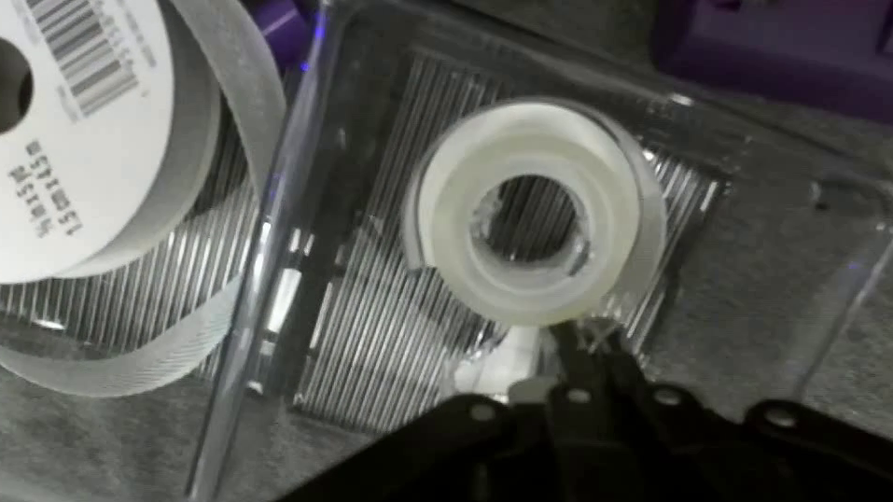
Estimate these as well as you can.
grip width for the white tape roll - 2.5 inches
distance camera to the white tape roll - 6.3 inches
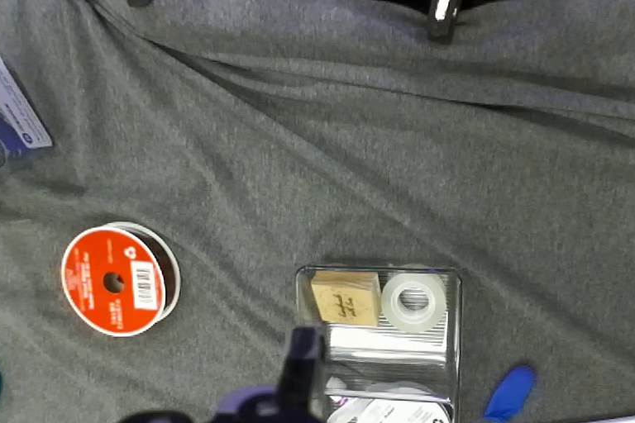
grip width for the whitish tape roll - 2.1 inches
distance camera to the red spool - 21.2 inches
